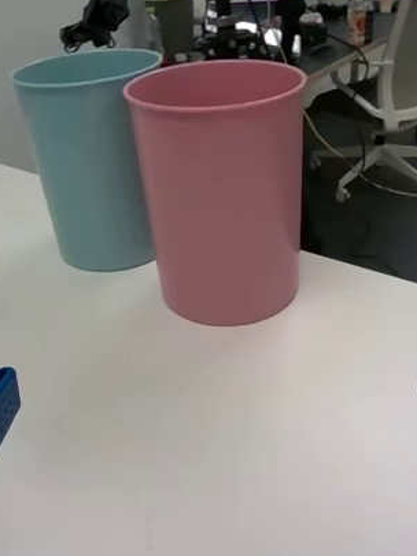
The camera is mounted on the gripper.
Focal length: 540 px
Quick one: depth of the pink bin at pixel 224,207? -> 0.459 m
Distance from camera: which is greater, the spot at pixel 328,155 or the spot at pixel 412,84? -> the spot at pixel 328,155
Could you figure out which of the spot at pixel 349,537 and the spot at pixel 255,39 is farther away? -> the spot at pixel 255,39
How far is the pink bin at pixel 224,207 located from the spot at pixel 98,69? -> 0.302 m
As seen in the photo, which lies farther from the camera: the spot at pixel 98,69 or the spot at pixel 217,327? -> the spot at pixel 98,69
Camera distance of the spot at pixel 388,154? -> 2.539 m
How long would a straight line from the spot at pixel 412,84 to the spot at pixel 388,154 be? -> 0.347 m
